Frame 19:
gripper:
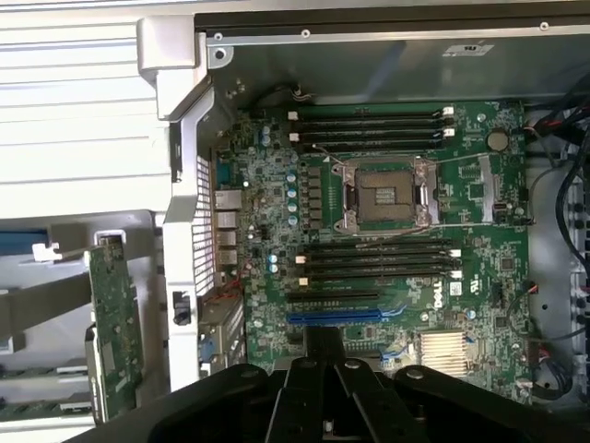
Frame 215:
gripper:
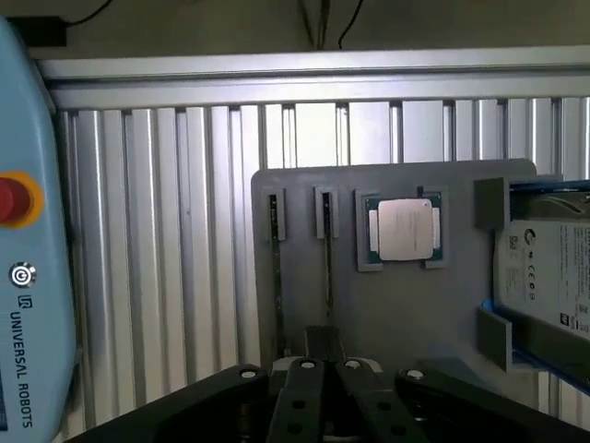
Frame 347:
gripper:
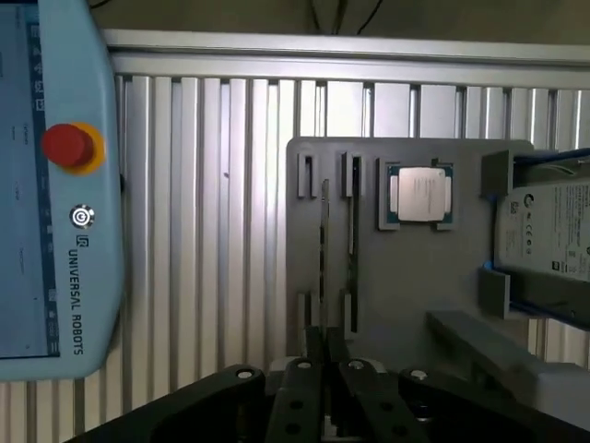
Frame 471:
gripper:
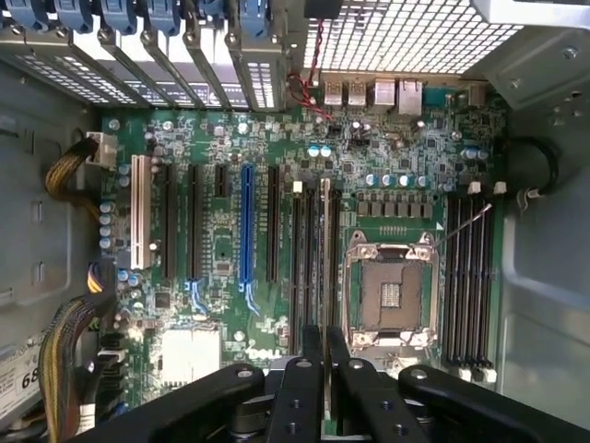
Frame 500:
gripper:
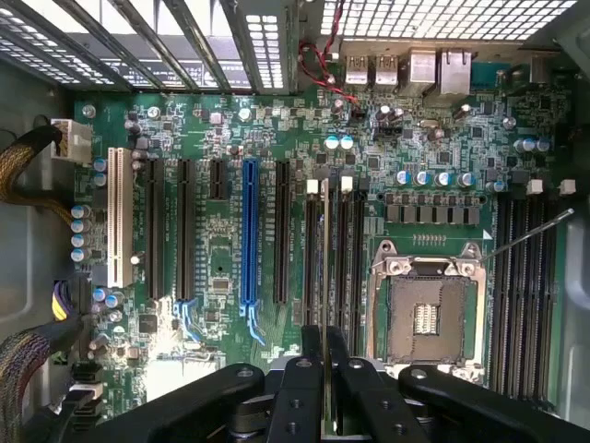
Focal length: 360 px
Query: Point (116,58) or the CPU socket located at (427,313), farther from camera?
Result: The CPU socket located at (427,313)
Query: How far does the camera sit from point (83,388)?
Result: Around 9 inches
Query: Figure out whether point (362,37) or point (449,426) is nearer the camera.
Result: Point (449,426)
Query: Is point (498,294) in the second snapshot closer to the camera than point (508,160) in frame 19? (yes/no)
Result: Yes
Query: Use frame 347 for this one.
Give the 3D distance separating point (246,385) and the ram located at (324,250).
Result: Around 8 inches
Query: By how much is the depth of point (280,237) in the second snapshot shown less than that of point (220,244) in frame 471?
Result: 2 inches
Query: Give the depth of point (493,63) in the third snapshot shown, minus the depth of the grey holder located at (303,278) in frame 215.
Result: 2 inches
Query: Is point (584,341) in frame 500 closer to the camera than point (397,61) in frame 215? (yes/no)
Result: Yes
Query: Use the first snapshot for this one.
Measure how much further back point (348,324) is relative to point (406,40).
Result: Around 6 inches
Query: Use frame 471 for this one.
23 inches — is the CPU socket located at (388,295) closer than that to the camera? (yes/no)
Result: Yes
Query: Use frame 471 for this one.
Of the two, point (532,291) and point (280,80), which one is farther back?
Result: Point (532,291)
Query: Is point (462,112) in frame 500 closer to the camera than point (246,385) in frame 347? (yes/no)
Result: No
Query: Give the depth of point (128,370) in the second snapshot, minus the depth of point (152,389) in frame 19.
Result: -4 inches
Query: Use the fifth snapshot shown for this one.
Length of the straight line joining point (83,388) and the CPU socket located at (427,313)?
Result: Around 9 inches
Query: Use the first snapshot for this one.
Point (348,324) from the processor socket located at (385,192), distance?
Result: Around 5 inches
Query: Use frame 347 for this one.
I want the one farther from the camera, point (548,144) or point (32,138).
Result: Point (548,144)
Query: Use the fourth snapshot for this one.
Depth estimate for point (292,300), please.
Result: Around 11 inches
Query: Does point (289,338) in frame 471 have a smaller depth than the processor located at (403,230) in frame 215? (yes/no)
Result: No
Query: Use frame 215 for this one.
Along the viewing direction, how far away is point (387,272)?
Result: Around 10 inches
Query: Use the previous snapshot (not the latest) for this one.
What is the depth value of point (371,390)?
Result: Around 4 inches
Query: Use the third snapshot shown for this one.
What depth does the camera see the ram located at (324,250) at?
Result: Around 12 inches
